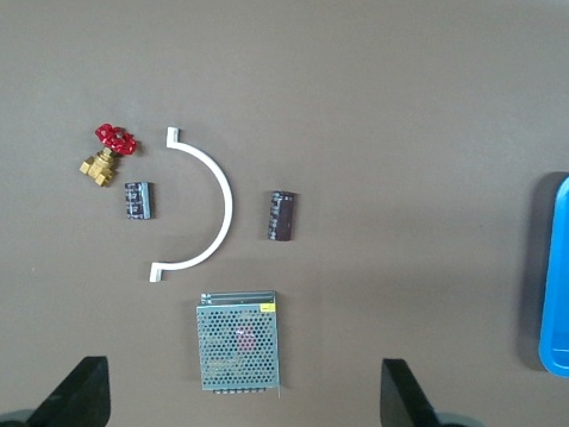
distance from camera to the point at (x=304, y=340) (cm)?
61.6 cm

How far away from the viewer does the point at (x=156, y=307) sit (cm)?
61.0 cm

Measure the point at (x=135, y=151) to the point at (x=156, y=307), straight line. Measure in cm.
20.7 cm

